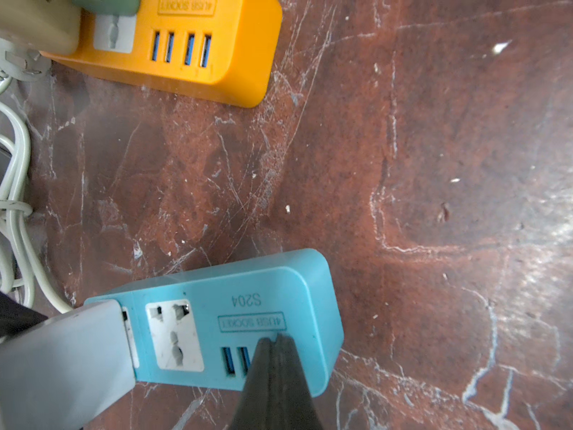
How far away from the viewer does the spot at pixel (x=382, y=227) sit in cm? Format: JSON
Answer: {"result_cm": 10.8}
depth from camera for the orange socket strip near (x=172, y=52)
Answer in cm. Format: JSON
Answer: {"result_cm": 10.7}
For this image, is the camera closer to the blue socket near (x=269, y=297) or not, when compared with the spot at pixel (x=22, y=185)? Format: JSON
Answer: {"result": true}
